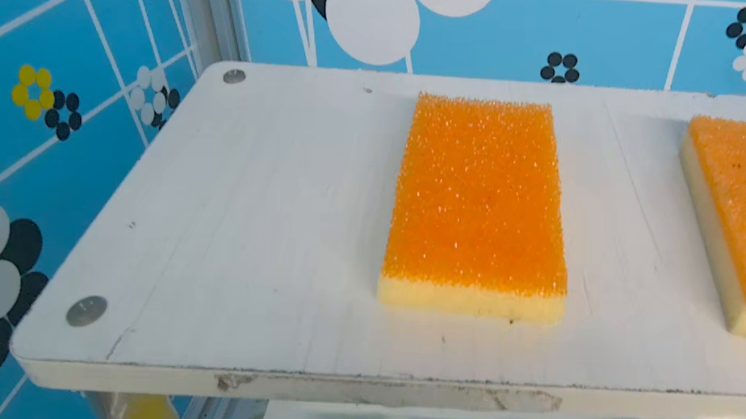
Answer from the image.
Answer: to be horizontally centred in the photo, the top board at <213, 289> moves right.
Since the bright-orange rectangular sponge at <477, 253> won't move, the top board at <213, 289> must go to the right in the image to meet it.
